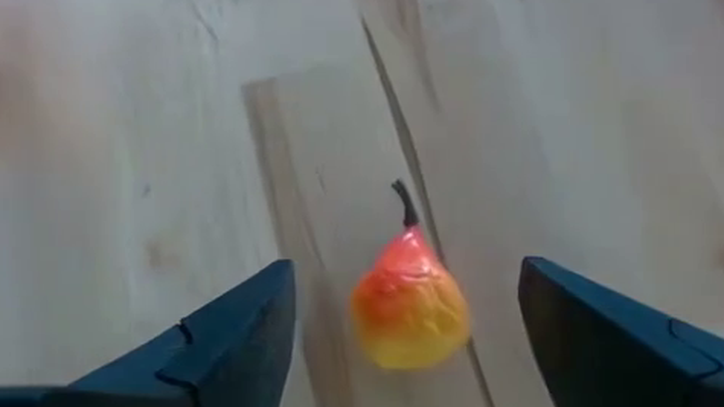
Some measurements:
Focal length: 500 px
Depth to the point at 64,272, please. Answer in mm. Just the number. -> 141
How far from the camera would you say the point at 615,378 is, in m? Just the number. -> 0.072
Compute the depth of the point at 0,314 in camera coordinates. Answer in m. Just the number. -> 0.138
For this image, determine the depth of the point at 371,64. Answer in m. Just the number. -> 0.159
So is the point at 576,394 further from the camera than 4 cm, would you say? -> Yes.
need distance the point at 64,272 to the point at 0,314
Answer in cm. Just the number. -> 2.0
